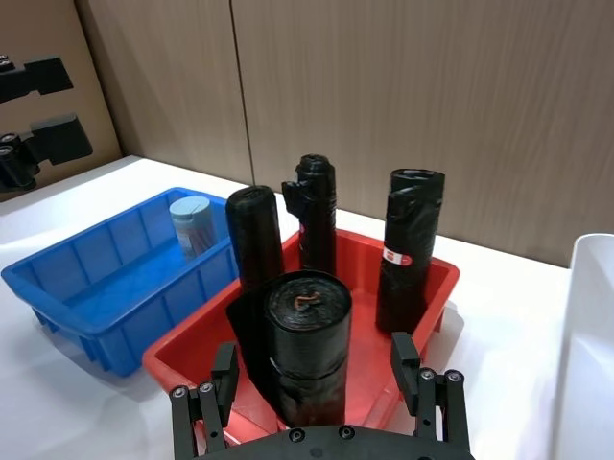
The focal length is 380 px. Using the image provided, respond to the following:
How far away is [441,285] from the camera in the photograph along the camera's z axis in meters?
0.34

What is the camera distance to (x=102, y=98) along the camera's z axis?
80.9 centimetres

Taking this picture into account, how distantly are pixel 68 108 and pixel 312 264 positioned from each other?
66.2 centimetres

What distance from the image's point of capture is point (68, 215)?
25.34 inches

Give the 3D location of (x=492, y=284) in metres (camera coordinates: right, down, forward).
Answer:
(0.223, 0.064, 0.447)

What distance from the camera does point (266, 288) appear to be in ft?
0.66

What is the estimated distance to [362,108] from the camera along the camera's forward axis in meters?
0.52

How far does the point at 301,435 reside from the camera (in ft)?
0.36

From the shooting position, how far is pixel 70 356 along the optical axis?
14.79 inches

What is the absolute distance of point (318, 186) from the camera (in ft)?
1.18

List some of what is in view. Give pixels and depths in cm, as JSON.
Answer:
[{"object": "blue box", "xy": [91, 287], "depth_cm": 46.0}]

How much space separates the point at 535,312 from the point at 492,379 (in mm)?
112

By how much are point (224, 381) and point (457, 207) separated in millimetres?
446

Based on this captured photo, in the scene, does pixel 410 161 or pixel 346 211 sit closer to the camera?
pixel 410 161

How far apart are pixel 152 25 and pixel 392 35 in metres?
0.44

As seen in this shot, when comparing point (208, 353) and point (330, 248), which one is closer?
point (208, 353)

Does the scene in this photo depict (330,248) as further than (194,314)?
Yes

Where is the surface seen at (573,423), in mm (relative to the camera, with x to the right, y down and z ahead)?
(213, 153, 298)
